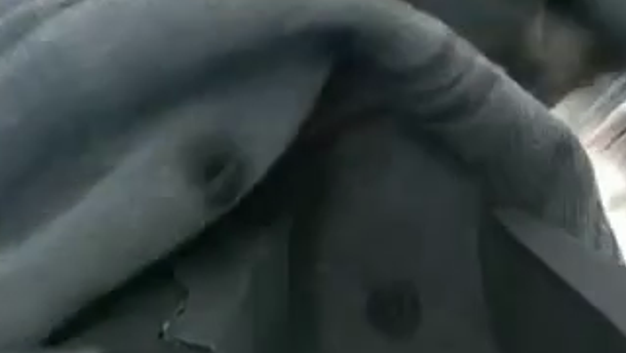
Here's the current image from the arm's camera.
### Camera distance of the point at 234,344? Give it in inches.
About 2.7 in from the camera.

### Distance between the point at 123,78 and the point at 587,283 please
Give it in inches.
Close to 2.4 in.

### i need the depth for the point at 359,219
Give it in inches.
Around 3.9 in.

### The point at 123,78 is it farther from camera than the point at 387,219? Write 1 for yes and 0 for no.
0

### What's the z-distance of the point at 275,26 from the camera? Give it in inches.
Roughly 3.1 in from the viewpoint.

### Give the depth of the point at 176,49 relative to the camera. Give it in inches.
Estimated at 3.0 in.

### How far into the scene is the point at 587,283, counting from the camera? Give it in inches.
3.0 in or so.

